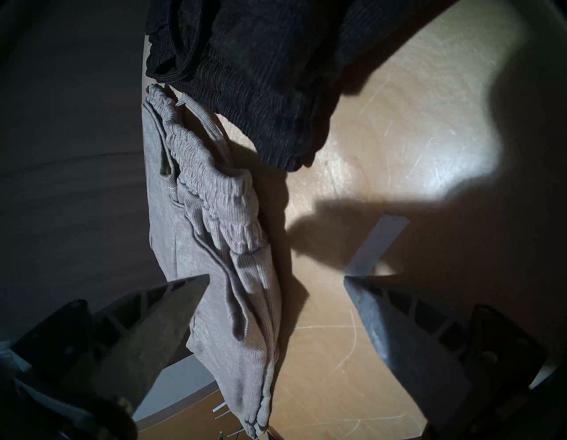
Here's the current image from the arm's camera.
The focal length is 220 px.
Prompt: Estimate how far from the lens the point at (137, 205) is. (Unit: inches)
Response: 41.9

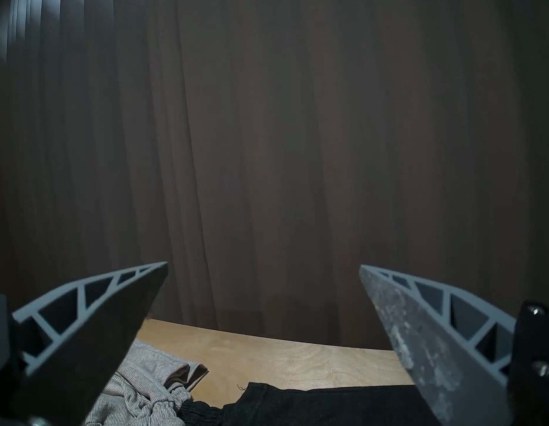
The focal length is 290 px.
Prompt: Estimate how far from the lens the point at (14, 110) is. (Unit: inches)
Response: 57.1

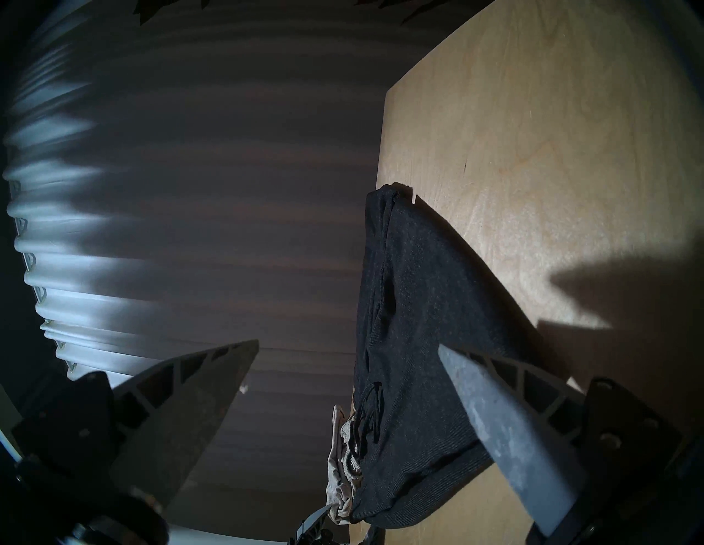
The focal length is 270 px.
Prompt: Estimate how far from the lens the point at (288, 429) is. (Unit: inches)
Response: 66.2

